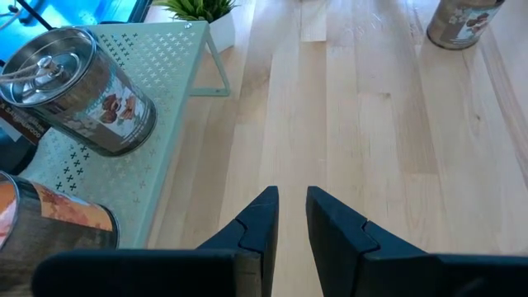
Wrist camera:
Gripper vs the small green plant at x=209, y=13 in the camera picture: move up or move down to point straight at it? Format: JSON
Answer: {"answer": "up"}
For the TCP to reach the orange label at x=64, y=207, what translation is needed in the TCP frame in centimetres? Format: JSON Positive means right and up and forward.
Answer: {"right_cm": -14.8, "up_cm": -4.2, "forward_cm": 5.9}
How far does the hand have to reach forward to get level with the small green plant at x=209, y=13 in centimetres? Format: JSON
Answer: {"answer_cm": 36.8}
Relative to my gripper, is the small green plant at x=209, y=13 on the left or the right? Format: JSON
Answer: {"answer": "left"}
